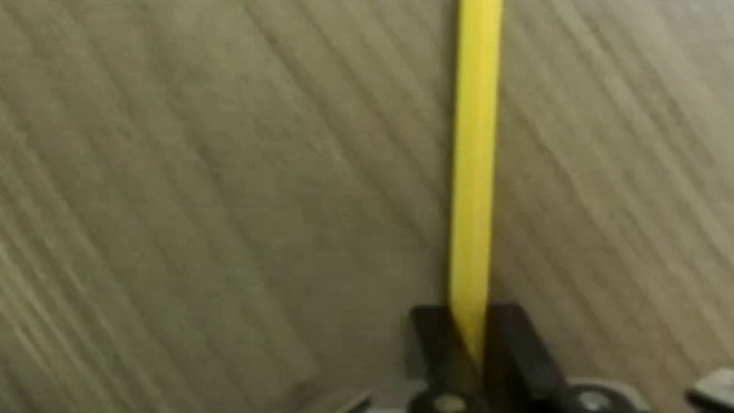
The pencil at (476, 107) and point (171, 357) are 9 cm apart.
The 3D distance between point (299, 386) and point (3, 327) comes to 8 cm.
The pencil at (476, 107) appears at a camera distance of 16 cm.
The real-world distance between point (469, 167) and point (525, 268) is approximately 2 cm.
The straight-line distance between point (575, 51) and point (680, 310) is 5 cm.
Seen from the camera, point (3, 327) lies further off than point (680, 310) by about 3 cm.
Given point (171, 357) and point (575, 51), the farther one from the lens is point (171, 357).
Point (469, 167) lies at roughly 16 cm from the camera.
